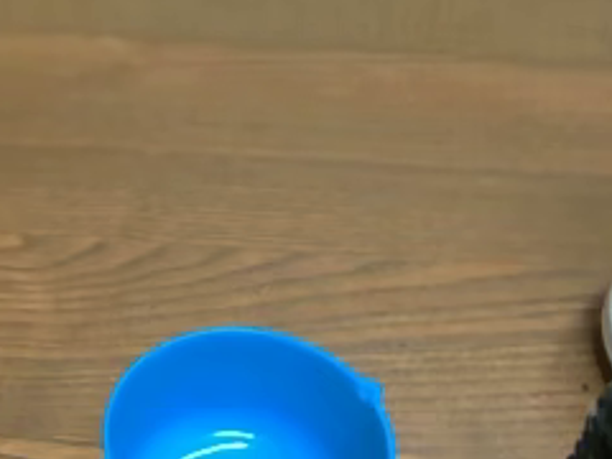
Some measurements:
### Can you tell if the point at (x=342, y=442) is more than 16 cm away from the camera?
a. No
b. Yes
b

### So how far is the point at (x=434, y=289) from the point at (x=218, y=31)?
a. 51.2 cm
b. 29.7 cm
b

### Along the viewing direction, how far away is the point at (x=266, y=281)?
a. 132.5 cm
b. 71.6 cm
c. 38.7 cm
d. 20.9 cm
c

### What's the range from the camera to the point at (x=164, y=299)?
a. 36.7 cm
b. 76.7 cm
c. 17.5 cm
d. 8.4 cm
a

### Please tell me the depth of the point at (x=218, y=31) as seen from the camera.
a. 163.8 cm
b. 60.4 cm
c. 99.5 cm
b

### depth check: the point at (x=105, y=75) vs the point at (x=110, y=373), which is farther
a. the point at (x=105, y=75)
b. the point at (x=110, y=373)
a

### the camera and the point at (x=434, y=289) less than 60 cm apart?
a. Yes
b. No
a

